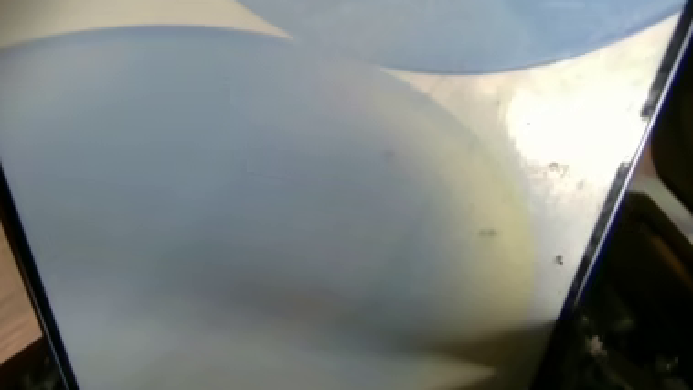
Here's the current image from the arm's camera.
distance camera to pixel [688, 246]: 13.9 centimeters
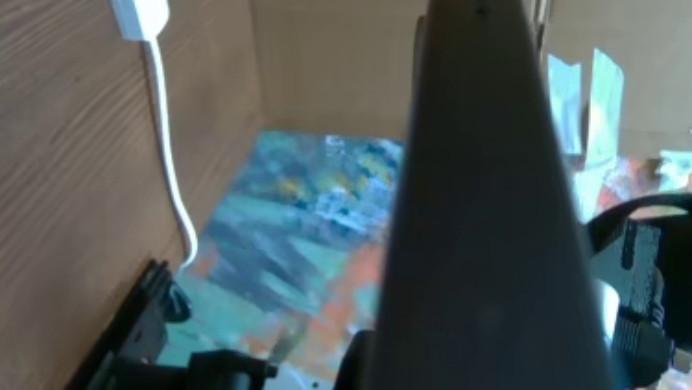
distance camera to pixel [630, 8]: 80.6 centimeters
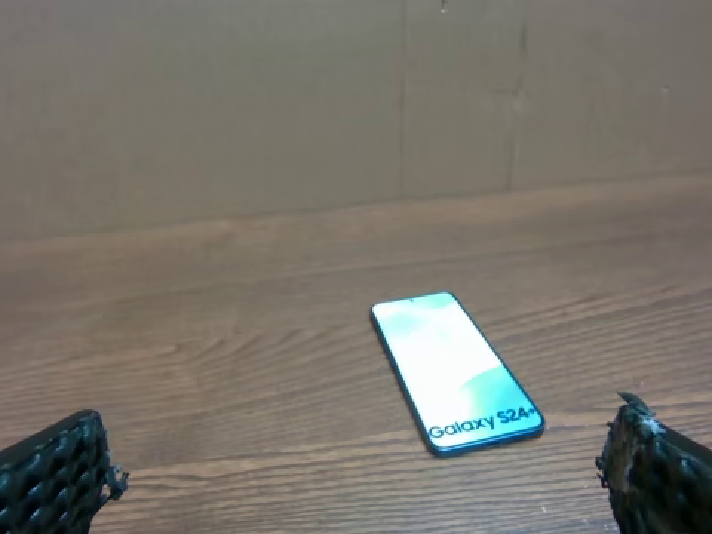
distance camera to pixel [297, 106]: 55.3 centimeters
